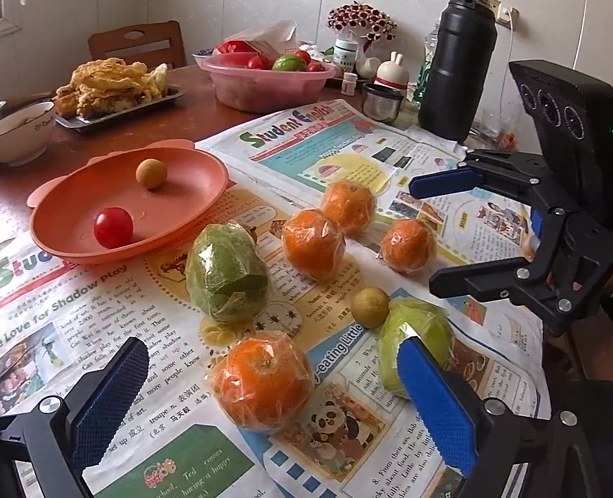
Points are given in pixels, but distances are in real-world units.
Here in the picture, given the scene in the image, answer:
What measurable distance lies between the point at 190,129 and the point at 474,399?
392mm

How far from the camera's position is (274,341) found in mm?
124

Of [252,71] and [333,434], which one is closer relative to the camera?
[333,434]

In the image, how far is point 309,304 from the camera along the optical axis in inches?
7.12

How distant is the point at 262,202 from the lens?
24.8cm

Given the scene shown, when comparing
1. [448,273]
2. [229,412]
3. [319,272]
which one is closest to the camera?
[229,412]

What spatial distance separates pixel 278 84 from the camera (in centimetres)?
37.1

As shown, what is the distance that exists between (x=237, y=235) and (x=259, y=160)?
0.169 meters

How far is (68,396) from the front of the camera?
0.196ft

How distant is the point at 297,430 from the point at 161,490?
0.223 feet

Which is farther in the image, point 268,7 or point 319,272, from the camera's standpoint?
point 268,7

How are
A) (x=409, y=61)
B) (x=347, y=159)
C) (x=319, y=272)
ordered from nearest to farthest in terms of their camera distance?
(x=319, y=272) < (x=347, y=159) < (x=409, y=61)

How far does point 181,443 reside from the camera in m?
0.108

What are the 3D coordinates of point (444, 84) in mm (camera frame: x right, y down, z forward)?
(237, -271, 426)

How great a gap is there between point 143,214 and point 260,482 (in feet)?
0.651

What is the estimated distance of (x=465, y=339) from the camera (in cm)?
17.8

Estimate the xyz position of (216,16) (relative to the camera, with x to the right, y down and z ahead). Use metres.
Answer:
(-0.310, -0.898, 0.900)

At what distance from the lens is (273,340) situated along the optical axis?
0.125m

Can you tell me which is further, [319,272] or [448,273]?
[319,272]

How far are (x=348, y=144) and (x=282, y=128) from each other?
0.276 ft

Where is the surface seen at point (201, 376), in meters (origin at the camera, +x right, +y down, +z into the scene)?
(-0.050, 0.062, 0.135)

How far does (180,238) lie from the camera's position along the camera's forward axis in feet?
0.657

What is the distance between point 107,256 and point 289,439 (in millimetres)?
138
